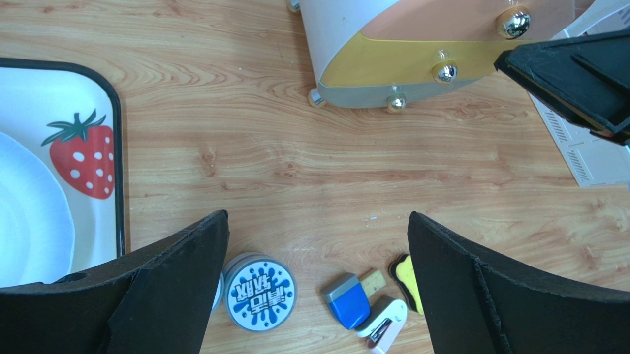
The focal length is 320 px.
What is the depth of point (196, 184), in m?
0.337
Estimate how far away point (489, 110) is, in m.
0.513
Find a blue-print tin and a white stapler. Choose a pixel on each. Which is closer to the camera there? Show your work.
Blue-print tin: pixel (259, 291), depth: about 27.8 cm
White stapler: pixel (384, 321), depth: about 36.7 cm
Depths: 27.8 < 36.7
Closer: blue-print tin
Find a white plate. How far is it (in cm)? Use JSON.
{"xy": [29, 214], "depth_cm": 25.4}
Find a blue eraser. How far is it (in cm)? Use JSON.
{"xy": [347, 301], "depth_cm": 35.7}
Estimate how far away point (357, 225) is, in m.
0.398
